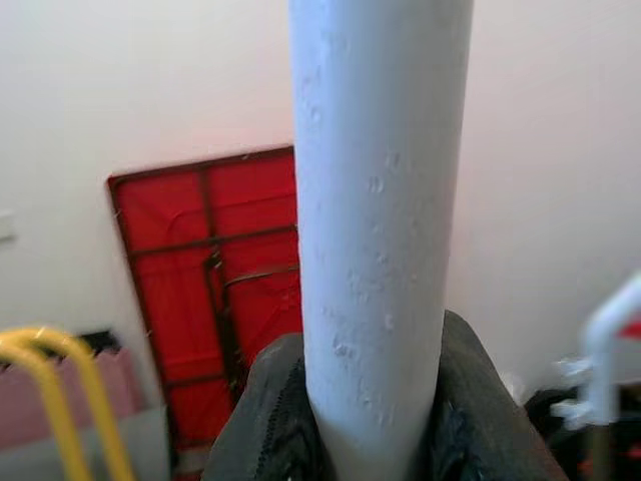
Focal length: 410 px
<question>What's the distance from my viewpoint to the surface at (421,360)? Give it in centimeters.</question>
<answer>6.2 centimeters</answer>
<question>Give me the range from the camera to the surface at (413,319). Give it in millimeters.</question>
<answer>60 millimeters</answer>
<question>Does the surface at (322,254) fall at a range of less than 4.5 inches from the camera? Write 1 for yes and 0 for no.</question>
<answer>1</answer>
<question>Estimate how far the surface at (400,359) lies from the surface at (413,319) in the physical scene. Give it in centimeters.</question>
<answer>0.6 centimeters</answer>
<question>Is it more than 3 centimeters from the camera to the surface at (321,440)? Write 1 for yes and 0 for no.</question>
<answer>1</answer>
